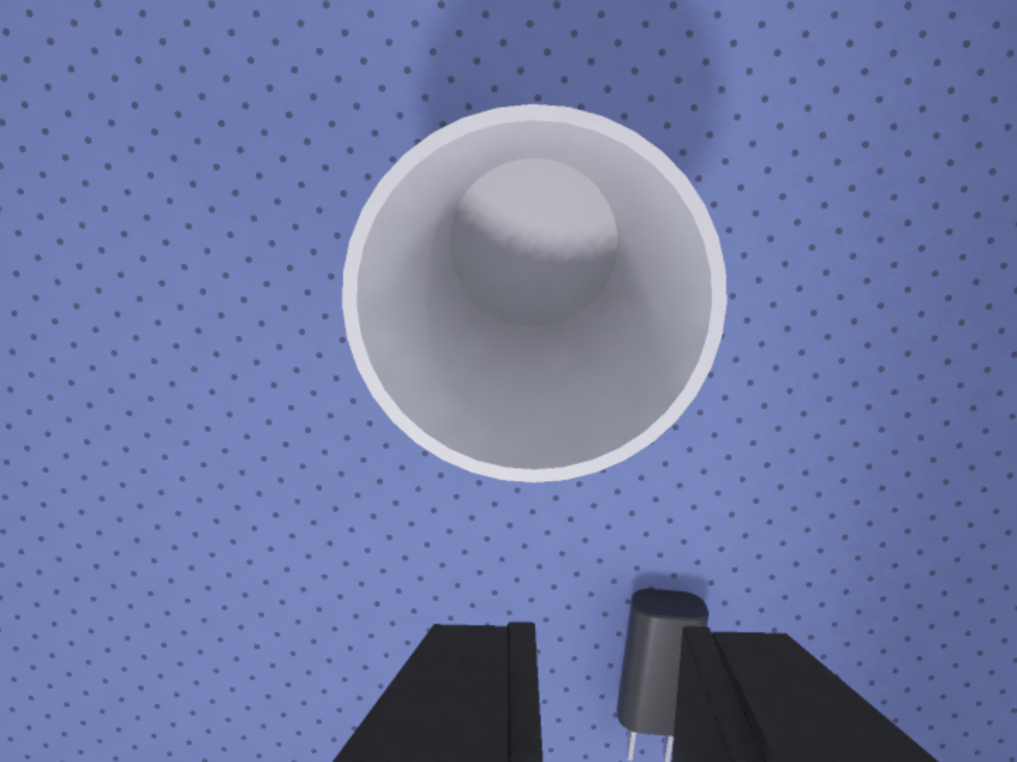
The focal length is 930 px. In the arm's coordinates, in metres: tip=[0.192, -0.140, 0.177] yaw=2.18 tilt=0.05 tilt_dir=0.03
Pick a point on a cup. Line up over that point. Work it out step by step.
Cup: pixel (534, 292)
Spot straight below the gripper: (553, 278)
Offset right in the image ≈ -0.006 m
Offset up in the image ≈ -0.005 m
Image right, in the arm's axes = (cos(yaw), sin(yaw)) = (cos(2.18), sin(2.18)) = (-0.572, 0.820)
Image up, in the arm's axes = (-sin(yaw), cos(yaw)) = (-0.820, -0.572)
Move = offset right × image right + offset up × image up = -0.006 × (-0.572, 0.820) + (-0.005) × (-0.820, -0.572) = (0.008, -0.002) m
New position = tip + move = (0.192, -0.140) + (0.008, -0.002) = (0.200, -0.142) m
Distance to move = √(0.008² + (-0.002)²) = 0.008 m
Lined up to begin with (within 0.02 m)? 0.008 < 0.02, so yes
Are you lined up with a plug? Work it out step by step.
Plug: pixel (654, 662)
Spot straight below the gripper: (553, 278)
Offset right in the image ≈ 0.038 m
Offset up in the image ≈ -0.122 m
Image right, in the arm's axes = (cos(yaw), sin(yaw)) = (cos(2.18), sin(2.18)) = (-0.572, 0.820)
Image up, in the arm's axes = (-sin(yaw), cos(yaw)) = (-0.820, -0.572)
Move = offset right × image right + offset up × image up = 0.038 × (-0.572, 0.820) + (-0.122) × (-0.820, -0.572) = (0.078, 0.101) m
New position = tip + move = (0.192, -0.140) + (0.078, 0.101) = (0.270, -0.039) m
Distance to move = √(0.078² + 0.101²) = 0.128 m
Lined up (within 0.02 m)? 0.128 ≥ 0.02, so no
